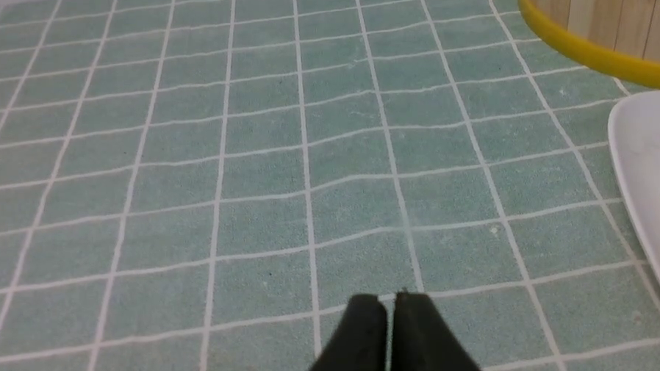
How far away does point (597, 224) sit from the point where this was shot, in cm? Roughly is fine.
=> About 30cm from the camera.
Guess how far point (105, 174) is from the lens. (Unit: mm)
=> Roughly 379mm.
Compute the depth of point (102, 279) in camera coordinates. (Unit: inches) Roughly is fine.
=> 13in or so.
